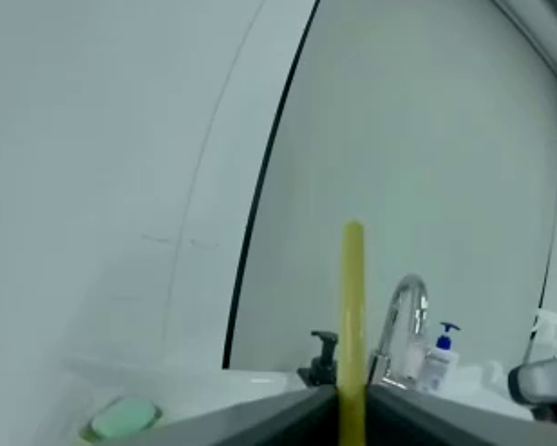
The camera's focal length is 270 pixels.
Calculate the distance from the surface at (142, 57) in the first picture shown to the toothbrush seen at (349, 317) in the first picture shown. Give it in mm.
I'd say 509 millimeters.
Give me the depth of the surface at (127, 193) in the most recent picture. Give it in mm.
Approximately 407 millimeters.
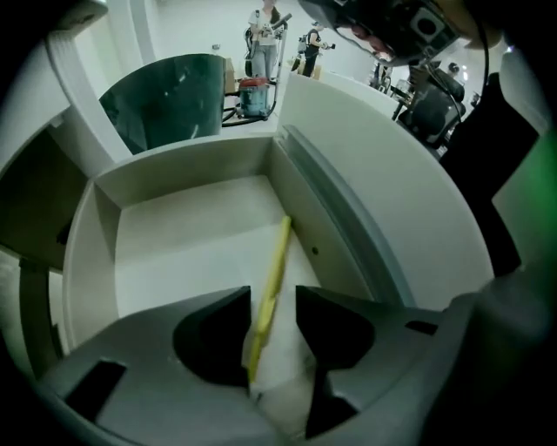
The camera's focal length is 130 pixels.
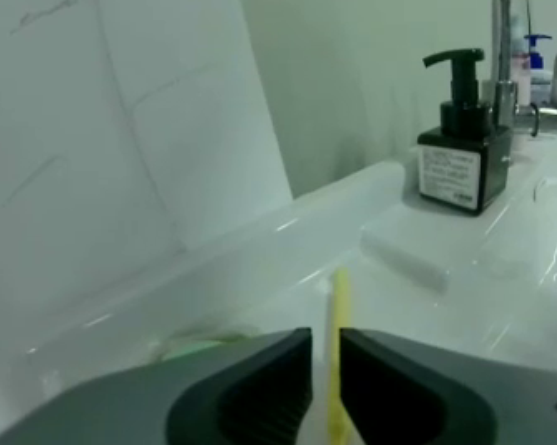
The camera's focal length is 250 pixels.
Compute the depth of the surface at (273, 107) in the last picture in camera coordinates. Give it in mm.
Maybe 347 millimeters.
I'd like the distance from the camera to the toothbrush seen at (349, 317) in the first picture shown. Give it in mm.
The toothbrush seen at (349, 317) in the first picture shown sits about 113 millimeters away.
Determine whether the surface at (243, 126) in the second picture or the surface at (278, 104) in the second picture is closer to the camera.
Closer: the surface at (243, 126) in the second picture
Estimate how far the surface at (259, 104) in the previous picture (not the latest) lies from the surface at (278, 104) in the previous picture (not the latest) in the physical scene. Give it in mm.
Around 501 millimeters, point to point.
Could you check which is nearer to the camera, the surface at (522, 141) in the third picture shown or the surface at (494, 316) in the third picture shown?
That's the surface at (494, 316) in the third picture shown.
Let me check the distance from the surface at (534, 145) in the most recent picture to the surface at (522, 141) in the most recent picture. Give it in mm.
36 millimeters or so.
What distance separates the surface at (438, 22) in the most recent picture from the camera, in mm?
419 millimeters from the camera.
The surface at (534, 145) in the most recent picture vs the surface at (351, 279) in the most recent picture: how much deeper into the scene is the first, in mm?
The surface at (534, 145) in the most recent picture is farther by 71 millimeters.
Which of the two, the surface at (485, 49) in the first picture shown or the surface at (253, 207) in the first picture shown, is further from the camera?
My answer is the surface at (485, 49) in the first picture shown.
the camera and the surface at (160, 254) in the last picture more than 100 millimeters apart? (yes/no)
Yes.
